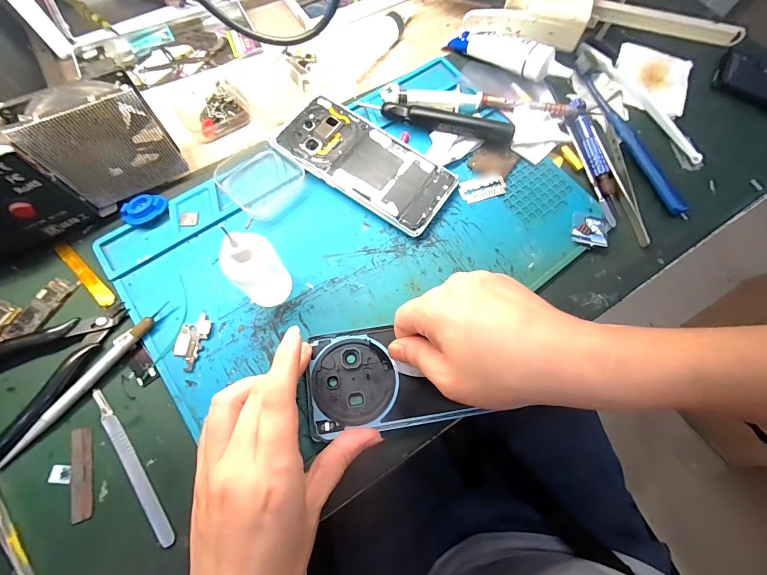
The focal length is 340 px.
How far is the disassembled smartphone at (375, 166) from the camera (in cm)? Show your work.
Edges: (294, 118), (439, 210)
True size parallel to the image plane ≈ 15.8 cm
Size in pixels = √((439 - 294)² + (210 - 118)²) = 172 px
Distance from the camera = focal length · true size / size in pixels = 340 · 15.8 / 172 = 31.2 cm
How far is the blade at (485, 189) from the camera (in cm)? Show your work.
Edges: (460, 194), (504, 181)
True size parallel to the image plane ≈ 4.3 cm
Size in pixels = √((504 - 460)² + (194 - 181)²) = 46 px
Distance from the camera = focal length · true size / size in pixels = 340 · 4.3 / 46 = 31.8 cm
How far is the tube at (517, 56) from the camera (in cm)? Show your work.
Edges: (456, 36), (572, 75)
True size parallel to the image plane ≈ 12.5 cm
Size in pixels = √((572 - 456)² + (75 - 36)²) = 122 px
Distance from the camera = focal length · true size / size in pixels = 340 · 12.5 / 122 = 34.8 cm
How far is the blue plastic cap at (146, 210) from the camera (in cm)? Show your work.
Edges: (122, 221), (166, 199)
True size parallel to the image plane ≈ 4.2 cm
Size in pixels = √((166 - 122)² + (221 - 199)²) = 49 px
Distance from the camera = focal length · true size / size in pixels = 340 · 4.2 / 49 = 29.1 cm
